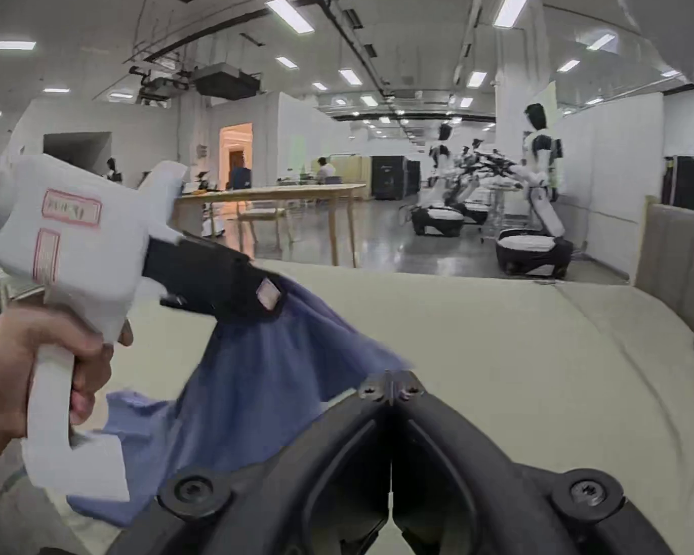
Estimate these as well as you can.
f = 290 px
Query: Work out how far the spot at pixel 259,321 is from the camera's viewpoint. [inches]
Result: 9.5 in, roughly.
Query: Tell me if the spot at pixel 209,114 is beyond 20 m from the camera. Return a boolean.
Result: false
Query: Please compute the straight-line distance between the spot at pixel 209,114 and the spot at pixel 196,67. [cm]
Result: Around 146.8 cm, point to point.
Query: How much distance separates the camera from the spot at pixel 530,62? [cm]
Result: It's roughly 375.7 cm from the lens.
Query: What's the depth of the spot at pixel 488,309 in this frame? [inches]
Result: The camera is 29.5 in from the spot at pixel 488,309.
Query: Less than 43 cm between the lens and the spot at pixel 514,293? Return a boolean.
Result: false
